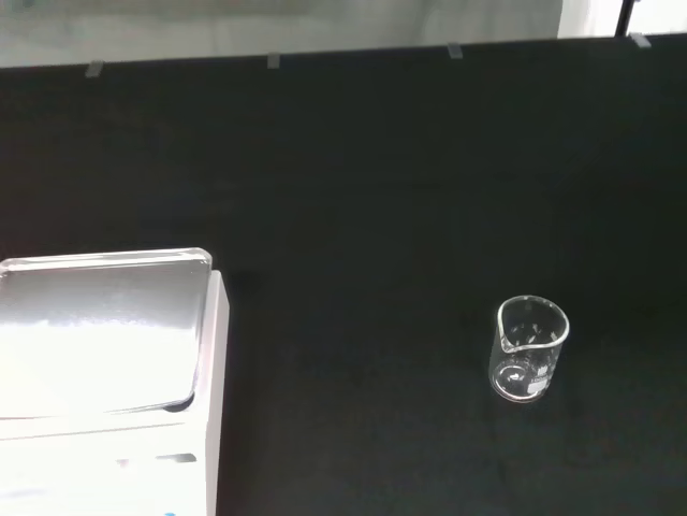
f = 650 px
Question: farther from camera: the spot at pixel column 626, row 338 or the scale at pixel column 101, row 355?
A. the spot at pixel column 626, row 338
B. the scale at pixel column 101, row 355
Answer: A

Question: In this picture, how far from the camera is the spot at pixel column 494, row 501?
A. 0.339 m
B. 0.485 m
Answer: B

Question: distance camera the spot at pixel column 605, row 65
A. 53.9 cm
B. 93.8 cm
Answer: B

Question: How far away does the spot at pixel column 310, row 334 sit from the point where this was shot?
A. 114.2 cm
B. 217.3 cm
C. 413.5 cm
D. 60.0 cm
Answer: D

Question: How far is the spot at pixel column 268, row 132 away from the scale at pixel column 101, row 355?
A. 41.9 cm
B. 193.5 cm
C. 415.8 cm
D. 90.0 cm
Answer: A

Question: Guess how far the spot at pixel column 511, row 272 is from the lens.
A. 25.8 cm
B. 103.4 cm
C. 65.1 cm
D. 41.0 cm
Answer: C

